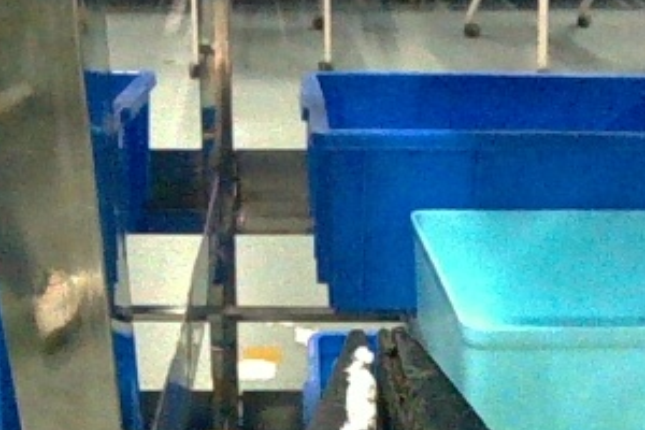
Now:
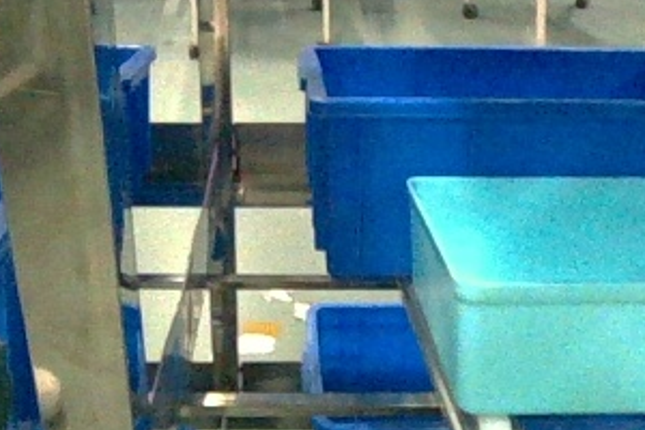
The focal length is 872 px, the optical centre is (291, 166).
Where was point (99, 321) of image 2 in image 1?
[93, 387]
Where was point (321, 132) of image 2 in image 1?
[323, 165]
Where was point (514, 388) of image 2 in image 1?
out of view
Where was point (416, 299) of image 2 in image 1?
[419, 333]
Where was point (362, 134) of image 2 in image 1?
[364, 166]
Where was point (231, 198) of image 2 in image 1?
[231, 226]
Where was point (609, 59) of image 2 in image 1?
[615, 86]
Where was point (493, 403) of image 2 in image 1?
out of view
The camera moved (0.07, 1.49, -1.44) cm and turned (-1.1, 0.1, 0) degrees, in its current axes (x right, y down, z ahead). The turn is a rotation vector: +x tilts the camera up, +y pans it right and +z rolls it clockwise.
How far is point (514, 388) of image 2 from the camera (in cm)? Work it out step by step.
Same point in image 1: out of view, so can't triangulate
Depth ≈ 57.4 cm
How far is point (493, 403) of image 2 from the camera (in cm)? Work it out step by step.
Same point in image 1: out of view, so can't triangulate
Depth ≈ 57.8 cm
